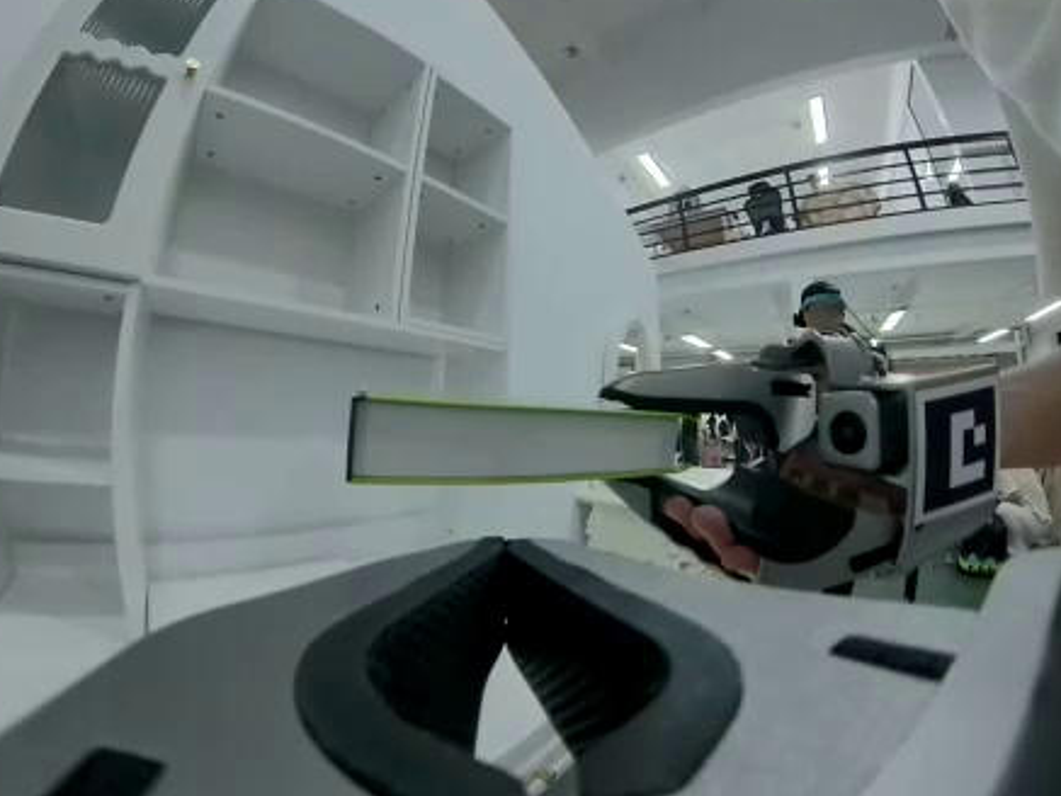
**the book, width**
Roughly 0.029 meters.

